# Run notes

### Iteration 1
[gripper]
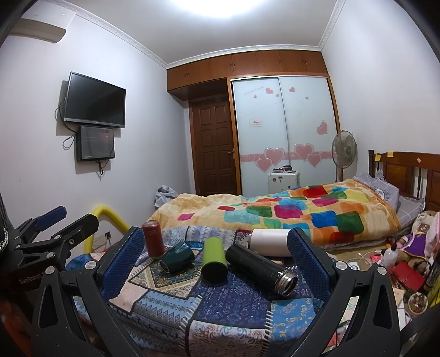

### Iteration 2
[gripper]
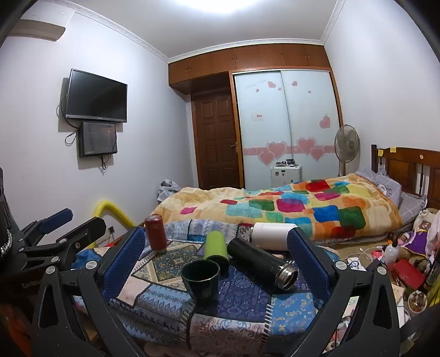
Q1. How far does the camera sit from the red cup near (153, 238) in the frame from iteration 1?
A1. Close to 47.3 cm.

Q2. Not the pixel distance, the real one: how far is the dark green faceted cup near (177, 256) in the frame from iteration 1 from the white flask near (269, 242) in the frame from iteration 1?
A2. 25.6 cm or so.

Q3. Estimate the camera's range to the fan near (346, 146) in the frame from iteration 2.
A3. Around 139.8 cm.

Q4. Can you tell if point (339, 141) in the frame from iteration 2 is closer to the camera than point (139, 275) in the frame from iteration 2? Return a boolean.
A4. false

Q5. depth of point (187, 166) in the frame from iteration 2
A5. Looks like 298.7 cm.

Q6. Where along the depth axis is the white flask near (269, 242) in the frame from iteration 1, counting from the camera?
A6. It's 43.4 cm away.

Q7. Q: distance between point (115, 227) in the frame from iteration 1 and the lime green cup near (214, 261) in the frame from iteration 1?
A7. I get 144.1 cm.

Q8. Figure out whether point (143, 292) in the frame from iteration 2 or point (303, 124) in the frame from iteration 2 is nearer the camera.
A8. The nearer one is point (143, 292) in the frame from iteration 2.

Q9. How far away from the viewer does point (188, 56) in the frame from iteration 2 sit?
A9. 216.8 cm.

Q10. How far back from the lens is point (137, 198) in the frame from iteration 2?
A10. It's 173.4 cm away.

